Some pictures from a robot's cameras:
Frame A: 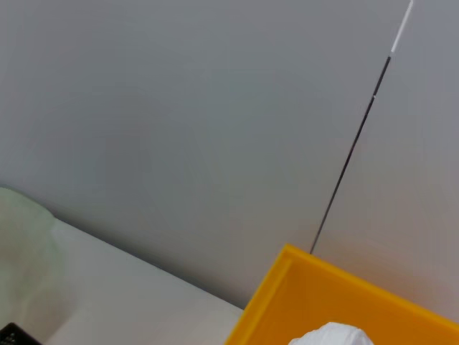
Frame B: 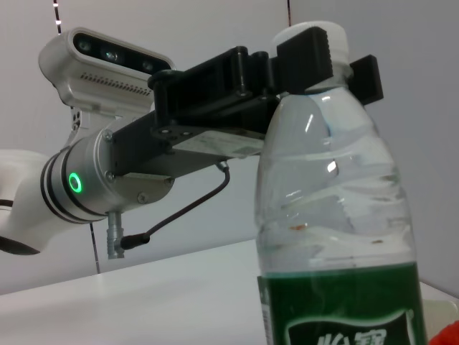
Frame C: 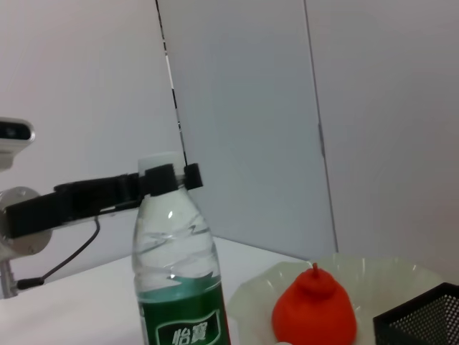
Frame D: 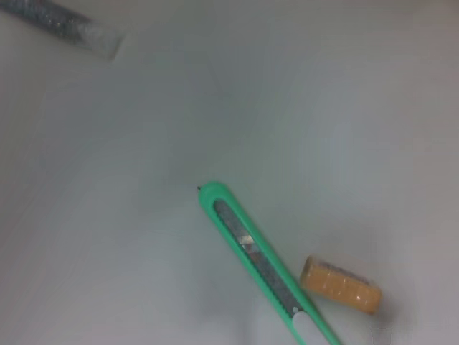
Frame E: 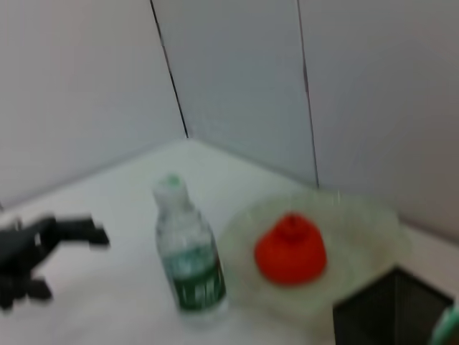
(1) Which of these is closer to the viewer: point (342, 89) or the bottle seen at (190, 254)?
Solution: The bottle seen at (190, 254).
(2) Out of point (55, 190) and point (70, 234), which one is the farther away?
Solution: Point (55, 190).
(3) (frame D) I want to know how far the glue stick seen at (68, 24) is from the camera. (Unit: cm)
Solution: 22.2 centimetres.
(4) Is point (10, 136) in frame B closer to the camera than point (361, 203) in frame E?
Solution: No.
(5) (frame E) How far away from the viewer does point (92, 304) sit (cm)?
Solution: 54.0 centimetres.
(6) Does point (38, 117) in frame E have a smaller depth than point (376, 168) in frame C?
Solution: No.
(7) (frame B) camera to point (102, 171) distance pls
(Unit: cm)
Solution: 21.1 centimetres.
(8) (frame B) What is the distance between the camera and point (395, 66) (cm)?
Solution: 58.8 centimetres.
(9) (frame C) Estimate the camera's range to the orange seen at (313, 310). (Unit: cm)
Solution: 42.8 centimetres.
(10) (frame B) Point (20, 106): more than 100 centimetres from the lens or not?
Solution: No.
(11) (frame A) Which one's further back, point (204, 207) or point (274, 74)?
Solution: Point (204, 207).
